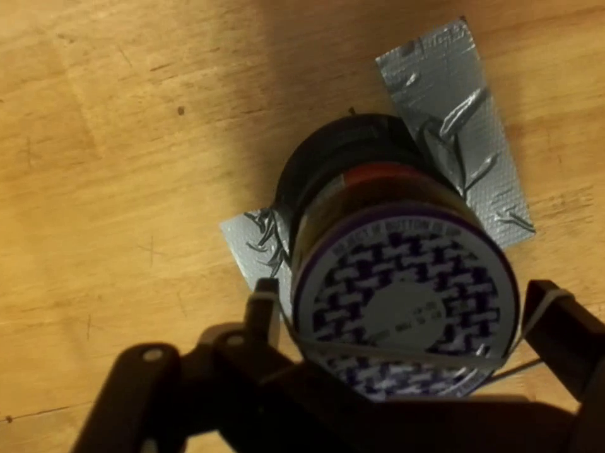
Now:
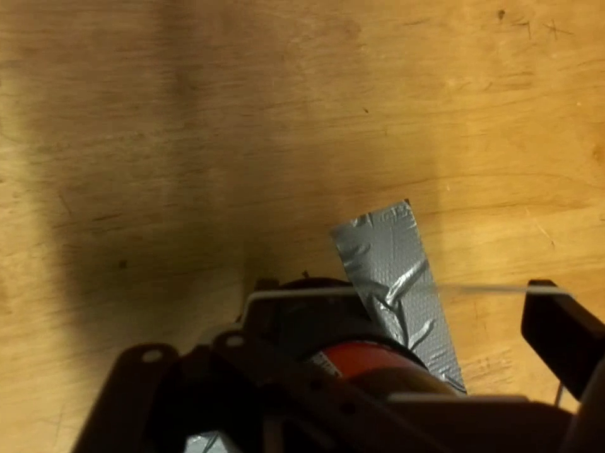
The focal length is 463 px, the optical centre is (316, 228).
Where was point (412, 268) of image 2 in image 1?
[471, 97]
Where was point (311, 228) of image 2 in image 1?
[355, 61]
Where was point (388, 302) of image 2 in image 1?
[442, 136]
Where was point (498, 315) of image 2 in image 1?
[577, 146]
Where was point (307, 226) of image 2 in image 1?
[350, 59]
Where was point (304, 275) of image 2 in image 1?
[350, 111]
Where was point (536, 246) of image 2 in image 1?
out of view
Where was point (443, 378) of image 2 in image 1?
[507, 216]
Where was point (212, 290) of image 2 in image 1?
[262, 132]
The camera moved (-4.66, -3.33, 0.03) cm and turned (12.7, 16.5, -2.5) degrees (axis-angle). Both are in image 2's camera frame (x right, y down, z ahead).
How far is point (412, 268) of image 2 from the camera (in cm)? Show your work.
In image 1: (471, 97)
Lens distortion: small
With the camera's turn undone = (471, 97) rotated by (-12.7, -16.5, 2.5) degrees = (332, 211)
Disparity in x = 332 - 412 = -80 px
Pixels from centre = 332 - 316 = 16 px
Depth = (focal length * move right - pixels from centre * move ahead) / disparity = (463 * (-4.66) - 16 * 0.03) / (-80) = (-2157.58 - 0.48) / (-80) = -2158.06 / (-80) = 27.0 cm
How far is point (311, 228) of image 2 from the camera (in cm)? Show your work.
In image 1: (355, 61)
Lens distortion: small
With the camera's turn undone = (355, 61) rotated by (-12.7, -16.5, 2.5) degrees = (226, 168)
Disparity in x = 226 - 311 = -85 px
Pixels from centre = 226 - 316 = -90 px
Depth = (focal length * move right - pixels from centre * move ahead) / disparity = (463 * (-4.66) - (-90) * 0.03) / (-85) = (-2157.58 - (-2.7)) / (-85) = -2154.88 / (-85) = 25.4 cm
